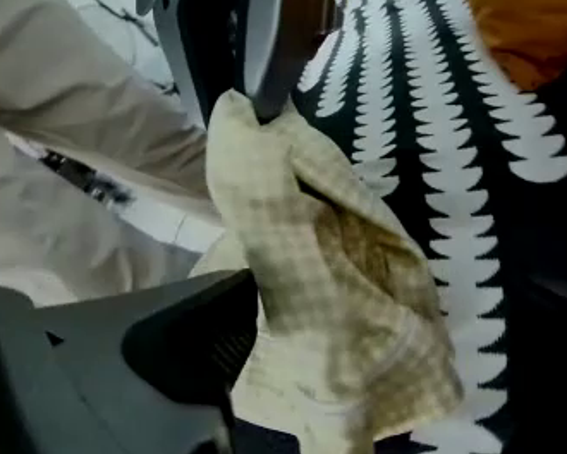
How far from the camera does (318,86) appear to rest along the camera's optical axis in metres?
0.351

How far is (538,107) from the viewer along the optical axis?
126mm

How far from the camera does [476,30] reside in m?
0.184

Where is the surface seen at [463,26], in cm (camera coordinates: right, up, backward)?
(20.7, 23.9, -20.0)

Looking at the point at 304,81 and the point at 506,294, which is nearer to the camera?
the point at 506,294

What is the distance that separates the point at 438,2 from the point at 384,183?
331 mm

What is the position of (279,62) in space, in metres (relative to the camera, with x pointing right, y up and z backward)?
(-0.006, 0.075, -0.110)

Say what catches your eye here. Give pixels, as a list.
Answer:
- pale checked shorts (330, 306)

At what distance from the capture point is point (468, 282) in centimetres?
13.8

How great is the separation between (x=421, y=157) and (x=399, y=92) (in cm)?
9.9

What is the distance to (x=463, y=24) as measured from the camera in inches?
7.89

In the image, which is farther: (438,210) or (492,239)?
(438,210)

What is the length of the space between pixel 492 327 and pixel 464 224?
0.069 m

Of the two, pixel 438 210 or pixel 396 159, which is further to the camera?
pixel 396 159

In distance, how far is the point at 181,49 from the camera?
0.141 m

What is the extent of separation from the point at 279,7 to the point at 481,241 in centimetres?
18.0

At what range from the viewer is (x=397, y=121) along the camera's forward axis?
21.9 centimetres

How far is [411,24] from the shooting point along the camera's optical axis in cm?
26.7
